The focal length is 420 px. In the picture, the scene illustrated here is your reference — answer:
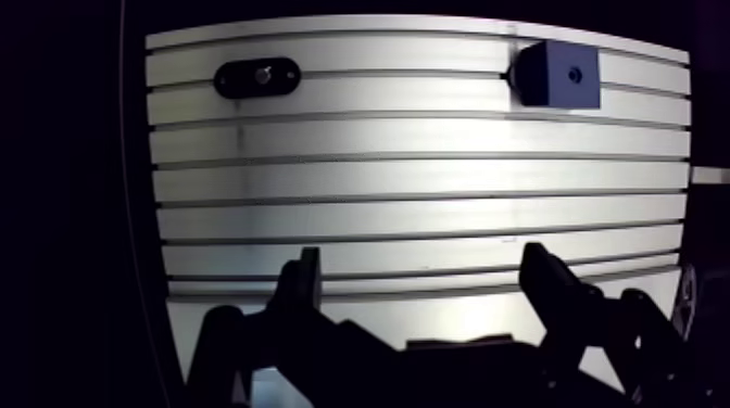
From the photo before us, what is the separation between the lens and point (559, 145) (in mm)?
494

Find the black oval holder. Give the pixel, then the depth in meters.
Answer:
(257, 77), 0.425 meters

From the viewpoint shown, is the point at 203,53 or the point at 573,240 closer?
the point at 203,53

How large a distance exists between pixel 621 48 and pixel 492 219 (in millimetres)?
319

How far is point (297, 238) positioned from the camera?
513mm

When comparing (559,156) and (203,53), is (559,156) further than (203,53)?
Yes

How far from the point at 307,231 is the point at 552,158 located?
332mm

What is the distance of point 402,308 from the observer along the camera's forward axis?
51.9cm

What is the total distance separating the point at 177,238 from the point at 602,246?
1.938 feet

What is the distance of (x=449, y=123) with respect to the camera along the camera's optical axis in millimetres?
488

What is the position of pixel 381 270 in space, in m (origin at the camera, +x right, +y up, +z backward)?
(0.041, -0.079, -0.523)

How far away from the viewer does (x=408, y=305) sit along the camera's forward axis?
518 millimetres

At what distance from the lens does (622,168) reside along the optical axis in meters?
0.501

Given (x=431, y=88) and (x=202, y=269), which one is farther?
(x=202, y=269)

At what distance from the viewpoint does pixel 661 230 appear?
0.520m

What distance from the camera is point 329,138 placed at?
0.490 metres

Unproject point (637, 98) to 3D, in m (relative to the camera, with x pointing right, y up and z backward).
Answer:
(0.414, 0.159, -0.480)

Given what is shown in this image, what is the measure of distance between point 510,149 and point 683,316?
0.460 meters
